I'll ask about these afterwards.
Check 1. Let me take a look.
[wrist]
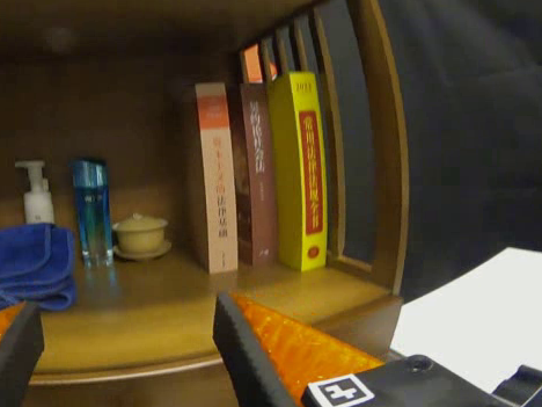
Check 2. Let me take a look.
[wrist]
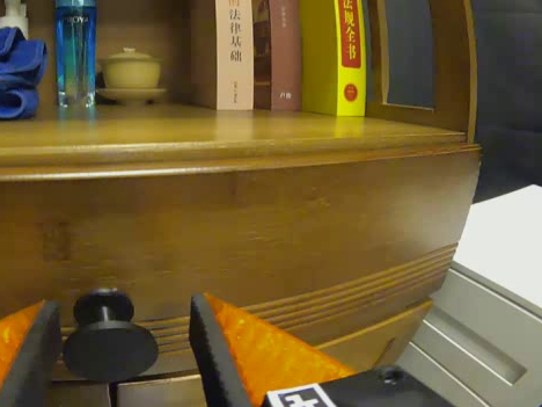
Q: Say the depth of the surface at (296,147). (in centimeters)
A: approx. 19.2 centimetres
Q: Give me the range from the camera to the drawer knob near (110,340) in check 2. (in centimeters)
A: approx. 12.4 centimetres
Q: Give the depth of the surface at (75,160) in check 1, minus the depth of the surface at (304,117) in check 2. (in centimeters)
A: 15.9 centimetres
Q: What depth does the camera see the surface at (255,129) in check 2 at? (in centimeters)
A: approx. 22.5 centimetres
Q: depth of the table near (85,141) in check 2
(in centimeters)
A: approx. 14.9 centimetres
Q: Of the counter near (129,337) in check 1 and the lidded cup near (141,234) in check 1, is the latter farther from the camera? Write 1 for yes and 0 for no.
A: 1
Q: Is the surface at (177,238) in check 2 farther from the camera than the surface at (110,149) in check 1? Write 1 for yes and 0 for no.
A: 0
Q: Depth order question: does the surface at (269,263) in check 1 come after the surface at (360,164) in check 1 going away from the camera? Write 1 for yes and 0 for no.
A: 0
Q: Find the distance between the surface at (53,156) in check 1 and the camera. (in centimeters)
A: approx. 51.5 centimetres
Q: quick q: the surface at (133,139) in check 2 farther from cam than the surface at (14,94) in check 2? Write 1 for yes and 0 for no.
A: 0
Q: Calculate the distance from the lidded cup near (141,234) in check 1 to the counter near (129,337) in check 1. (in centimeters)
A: approx. 24.1 centimetres
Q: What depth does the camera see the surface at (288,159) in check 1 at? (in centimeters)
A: approx. 48.8 centimetres
